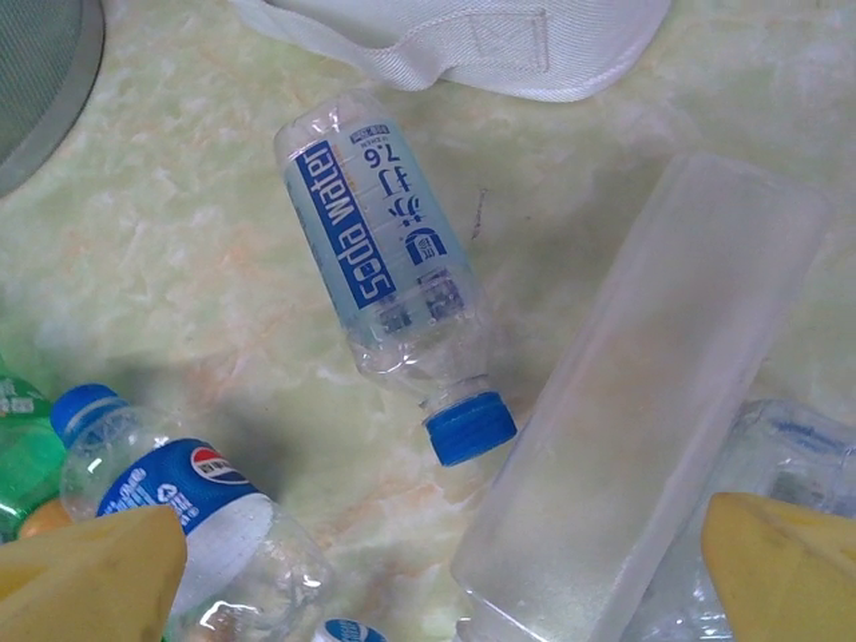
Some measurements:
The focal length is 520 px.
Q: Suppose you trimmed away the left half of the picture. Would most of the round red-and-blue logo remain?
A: No
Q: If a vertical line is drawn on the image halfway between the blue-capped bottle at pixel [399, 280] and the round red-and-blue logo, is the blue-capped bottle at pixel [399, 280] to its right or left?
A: Right
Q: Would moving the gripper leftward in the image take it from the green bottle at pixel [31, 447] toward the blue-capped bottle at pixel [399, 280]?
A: No
